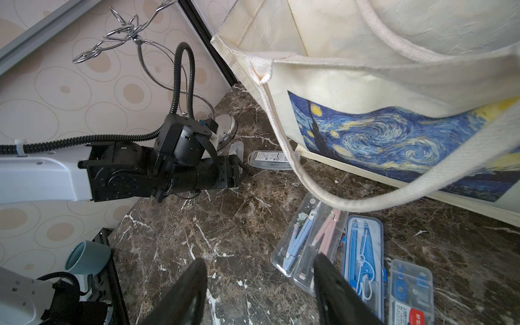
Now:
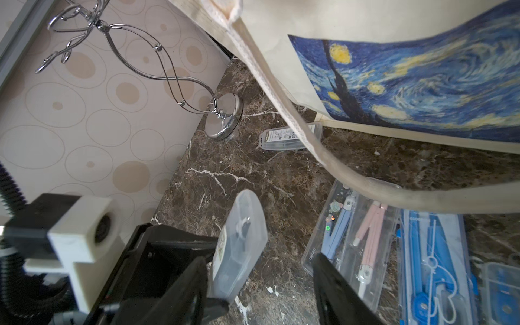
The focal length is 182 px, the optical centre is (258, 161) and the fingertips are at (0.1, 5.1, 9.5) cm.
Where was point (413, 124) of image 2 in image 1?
[356, 161]
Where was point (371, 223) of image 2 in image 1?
[326, 229]
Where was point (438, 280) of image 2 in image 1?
[364, 271]
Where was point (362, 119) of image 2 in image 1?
[327, 153]
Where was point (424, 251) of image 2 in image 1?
[358, 251]
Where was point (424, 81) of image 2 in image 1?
[358, 135]
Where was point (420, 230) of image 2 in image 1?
[357, 236]
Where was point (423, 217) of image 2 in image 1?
[360, 228]
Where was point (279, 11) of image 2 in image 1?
[285, 78]
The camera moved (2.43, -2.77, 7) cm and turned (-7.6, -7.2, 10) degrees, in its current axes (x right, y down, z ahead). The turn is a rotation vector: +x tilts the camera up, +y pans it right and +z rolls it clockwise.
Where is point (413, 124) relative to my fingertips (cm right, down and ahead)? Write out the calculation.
Same point in image 1: (356, 161)
Lens distortion: small
Corrected for the turn = (356, 161) rotated by (7.6, 7.2, -10) degrees = (386, 115)
Parallax in x = 386 - 413 = -27 px
Pixels from centre = 386 - 258 = 128 px
Depth = (focal length * move right - pixels from centre * move ahead) / parallax = (182 * 2.43 - 128 * 7) / (-27) = (442.26 - 896) / (-27) = -453.74 / (-27) = 16.8 cm
Right of the camera ≈ 14.3 cm
Down from the camera ≈ -3.2 cm
From the fingertips = (right, down, depth) - fingertips = (14.3, -3.2, 16.8) - (0.1, 5.1, 9.5) = (14.2, -8.3, 7.3) cm
Between the fingers? no
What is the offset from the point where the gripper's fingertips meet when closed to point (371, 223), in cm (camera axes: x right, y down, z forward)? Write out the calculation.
Same point in image 1: (326, 229)
Lens distortion: small
Corrected for the turn = (326, 229) rotated by (7.6, 7.2, -10) degrees = (360, 191)
Parallax in y = 191 - 223 = -32 px
Pixels from centre = 191 - 161 = 30 px
Depth = (focal length * move down - pixels from centre * move ahead) / parallax = (182 * (-2.77) - 30 * 7) / (-32) = (-504.14 - 210) / (-32) = -714.14 / (-32) = 22.3 cm
Right of the camera ≈ 13.9 cm
Down from the camera ≈ 7.1 cm
From the fingertips = (right, down, depth) - fingertips = (13.9, 7.1, 22.3) - (0.1, 5.1, 9.5) = (13.8, 2.0, 12.8) cm
Between the fingers? no
